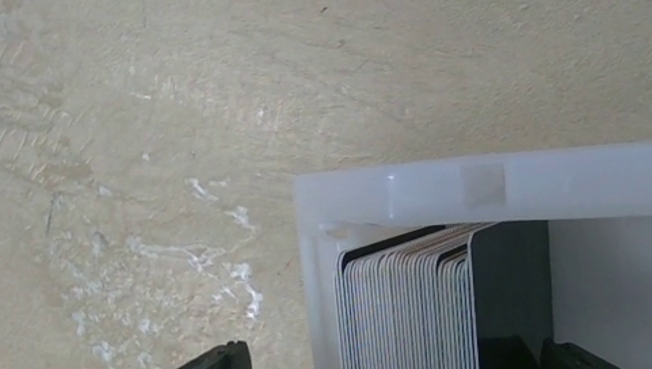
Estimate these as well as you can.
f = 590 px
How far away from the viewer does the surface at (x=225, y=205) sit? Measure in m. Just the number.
0.20

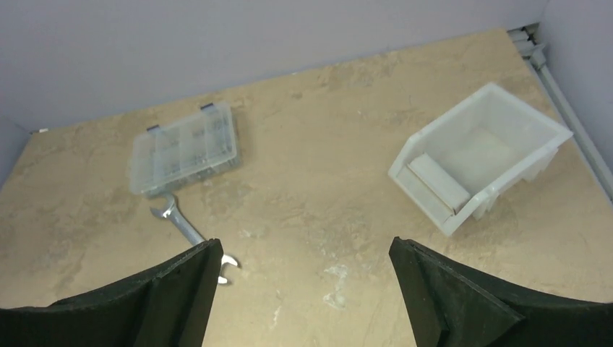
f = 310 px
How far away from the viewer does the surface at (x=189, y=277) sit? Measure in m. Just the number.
0.11

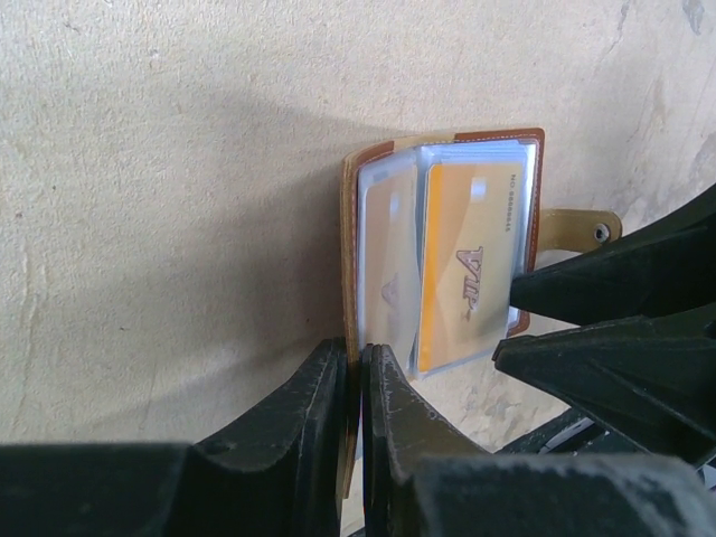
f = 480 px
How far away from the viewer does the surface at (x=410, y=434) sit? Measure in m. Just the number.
0.08

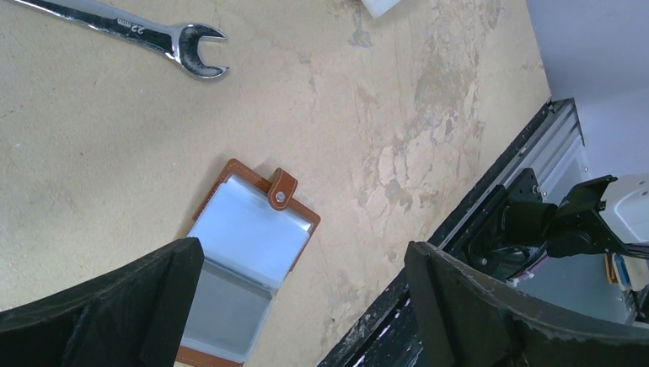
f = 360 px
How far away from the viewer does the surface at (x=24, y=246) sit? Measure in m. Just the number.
0.23

